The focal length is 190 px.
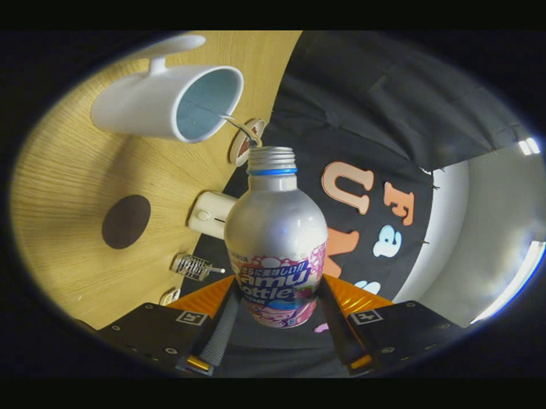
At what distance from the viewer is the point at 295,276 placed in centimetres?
10.1

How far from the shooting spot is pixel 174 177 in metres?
0.289

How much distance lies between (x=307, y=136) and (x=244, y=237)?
829 mm

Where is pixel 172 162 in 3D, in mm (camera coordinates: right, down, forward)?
(-159, -78, 260)

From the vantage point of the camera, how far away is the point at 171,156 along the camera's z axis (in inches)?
9.73

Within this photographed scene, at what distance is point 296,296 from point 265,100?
2.070 ft

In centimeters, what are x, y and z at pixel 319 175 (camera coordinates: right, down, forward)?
(20.9, -15.0, 81.8)

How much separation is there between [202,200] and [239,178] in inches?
10.85

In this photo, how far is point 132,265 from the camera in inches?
9.36

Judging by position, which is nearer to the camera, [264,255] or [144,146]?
[264,255]

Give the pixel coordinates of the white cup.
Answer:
(162, 104)

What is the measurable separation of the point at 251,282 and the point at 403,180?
1.094 meters

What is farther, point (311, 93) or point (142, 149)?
point (311, 93)

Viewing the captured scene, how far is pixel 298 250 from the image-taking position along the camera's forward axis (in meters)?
0.095

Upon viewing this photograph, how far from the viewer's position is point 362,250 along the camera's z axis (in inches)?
32.45

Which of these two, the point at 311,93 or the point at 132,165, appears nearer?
the point at 132,165

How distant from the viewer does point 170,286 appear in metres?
0.500

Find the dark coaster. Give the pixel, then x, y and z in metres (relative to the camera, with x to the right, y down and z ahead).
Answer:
(127, 221), at (-0.201, 0.024, 0.198)

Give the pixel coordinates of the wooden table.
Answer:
(70, 170)

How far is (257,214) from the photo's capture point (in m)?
0.096

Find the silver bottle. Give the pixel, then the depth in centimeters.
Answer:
[277, 238], 9.2 centimeters
